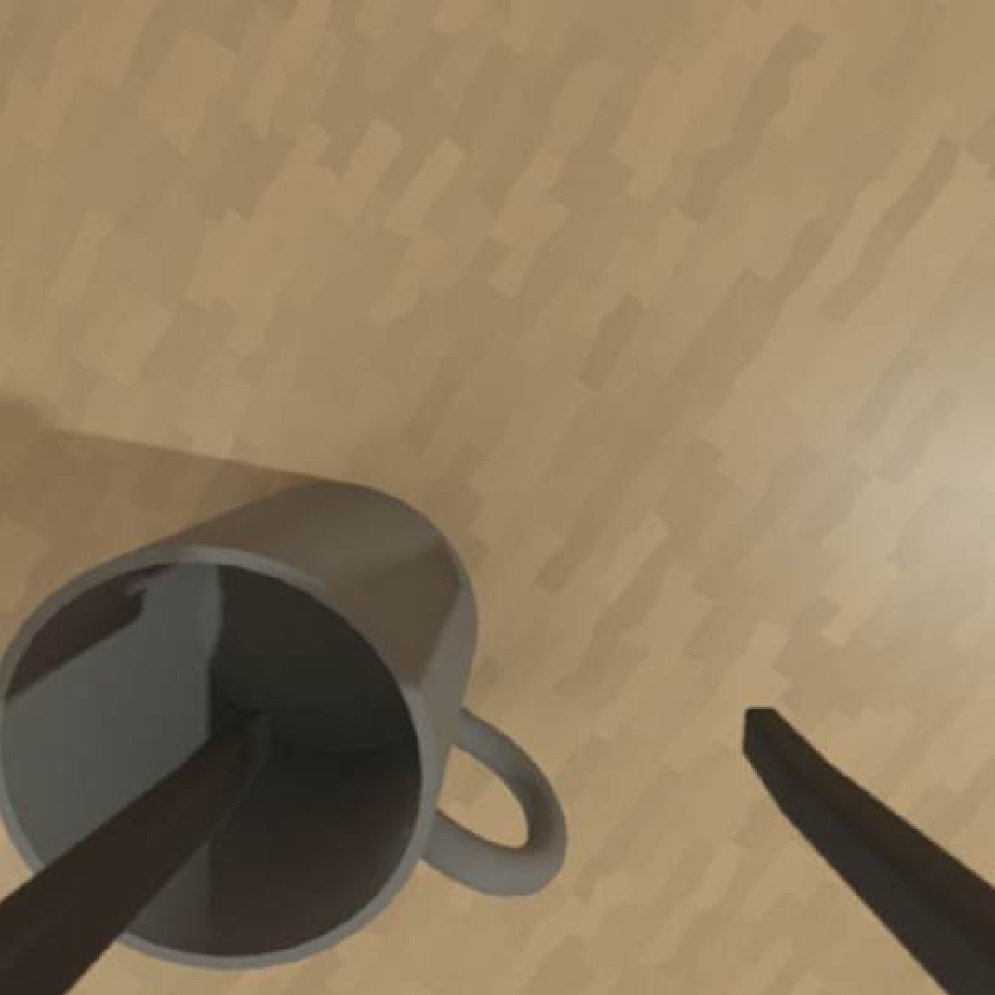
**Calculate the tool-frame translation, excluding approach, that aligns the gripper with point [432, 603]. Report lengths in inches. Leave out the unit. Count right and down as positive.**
(-0.7, -0.4)

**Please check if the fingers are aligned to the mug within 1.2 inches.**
No.

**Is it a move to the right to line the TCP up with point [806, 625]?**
Yes.

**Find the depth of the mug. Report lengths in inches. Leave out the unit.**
8.5

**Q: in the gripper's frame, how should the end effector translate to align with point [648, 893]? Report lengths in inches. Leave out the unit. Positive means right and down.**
(1.8, 4.1)

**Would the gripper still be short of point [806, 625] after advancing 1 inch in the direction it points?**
Yes.

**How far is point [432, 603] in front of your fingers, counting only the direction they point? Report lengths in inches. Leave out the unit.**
1.7

